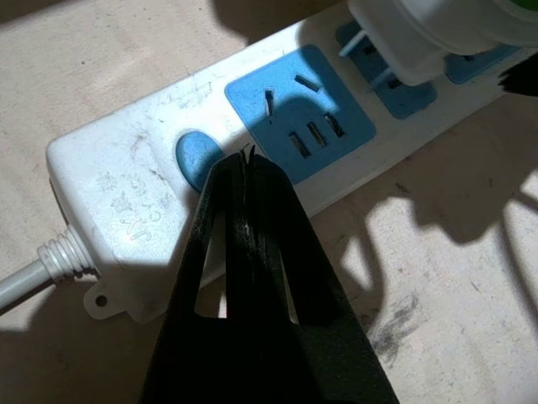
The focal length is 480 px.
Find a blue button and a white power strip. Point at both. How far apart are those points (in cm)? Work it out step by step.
Blue button: at (199, 154), depth ≈ 13.3 cm
White power strip: at (128, 196), depth ≈ 12.9 cm
Difference in the image plane ≈ 2.2 cm
Depth difference = 13.3 − 12.9 = 0.4 cm
Distance = √(difference in the image plane² + depth difference²) = √(2.2² + 0.4²) = 2.2 cm
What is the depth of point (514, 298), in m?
0.171
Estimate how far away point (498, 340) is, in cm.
16.6
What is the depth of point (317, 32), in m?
0.152
